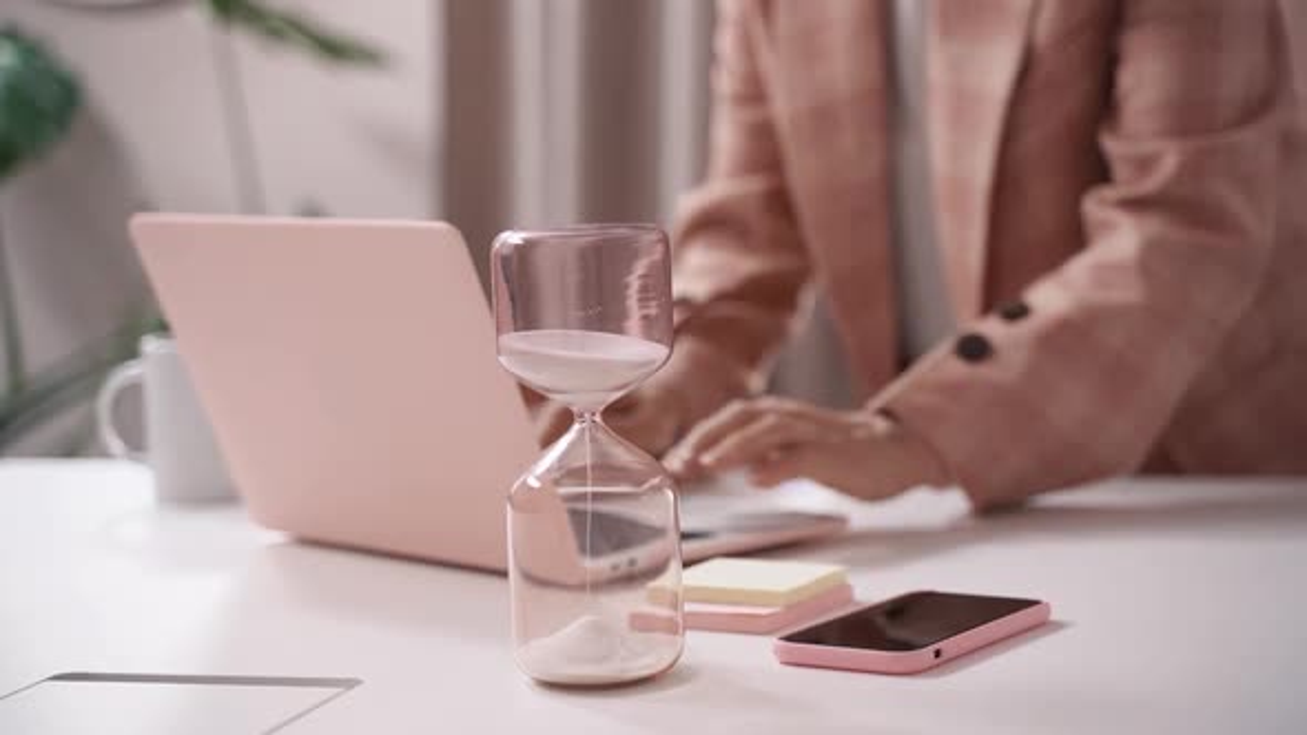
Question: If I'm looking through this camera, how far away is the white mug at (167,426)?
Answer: The white mug at (167,426) sits about 1636 mm away.

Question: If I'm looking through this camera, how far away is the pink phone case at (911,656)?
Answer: The pink phone case at (911,656) sits about 1144 mm away.

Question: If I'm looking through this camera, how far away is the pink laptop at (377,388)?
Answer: The pink laptop at (377,388) sits about 1355 mm away.

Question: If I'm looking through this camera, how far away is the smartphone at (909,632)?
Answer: The smartphone at (909,632) sits about 1188 mm away.

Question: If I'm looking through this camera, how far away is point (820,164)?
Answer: Point (820,164) sits about 1987 mm away.

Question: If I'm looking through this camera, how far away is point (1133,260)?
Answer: Point (1133,260) sits about 1665 mm away.

